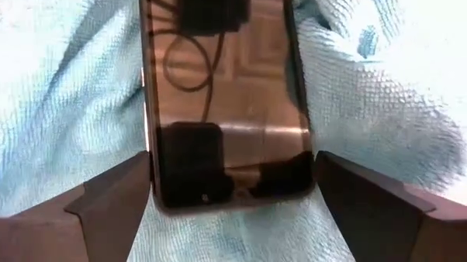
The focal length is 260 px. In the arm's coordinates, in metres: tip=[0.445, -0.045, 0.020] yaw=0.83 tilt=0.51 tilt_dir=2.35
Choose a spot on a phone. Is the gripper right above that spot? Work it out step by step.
Phone: at (228, 133)
Going straight down, the gripper lands at: (242, 166)
Offset right in the image: about -0.006 m
Offset up in the image: about 0.014 m
Image right, in the arm's axes = (cos(yaw), sin(yaw)) = (cos(0.83), sin(0.83)) = (0.675, 0.738)
Image up, in the arm's axes = (-sin(yaw), cos(yaw)) = (-0.738, 0.675)
Move = offset right * image right + offset up * image up = -0.006 * (0.675, 0.738) + 0.014 * (-0.738, 0.675) = (-0.014, 0.005) m
New position = tip + move = (0.445, -0.045) + (-0.014, 0.005) = (0.431, -0.040) m
Length of the move = sqrt((-0.014)^2 + 0.005^2) = 0.015 m
Lined up (within 0.02 m)? 0.015 < 0.02, so yes
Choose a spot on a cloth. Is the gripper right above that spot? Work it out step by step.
Cloth: at (57, 96)
Going straight down, the gripper lands at: (242, 166)
Offset right in the image: about -0.084 m
Offset up in the image: about 0.031 m
Image right, in the arm's axes = (cos(yaw), sin(yaw)) = (cos(0.83), sin(0.83)) = (0.675, 0.738)
Image up, in the arm's axes = (-sin(yaw), cos(yaw)) = (-0.738, 0.675)
Move = offset right * image right + offset up * image up = -0.084 * (0.675, 0.738) + 0.031 * (-0.738, 0.675) = (-0.080, -0.041) m
New position = tip + move = (0.445, -0.045) + (-0.080, -0.041) = (0.365, -0.086) m
Length of the move = sqrt((-0.080)^2 + (-0.041)^2) = 0.090 m
Lined up (within 0.02 m)? 0.090 >= 0.02, so no
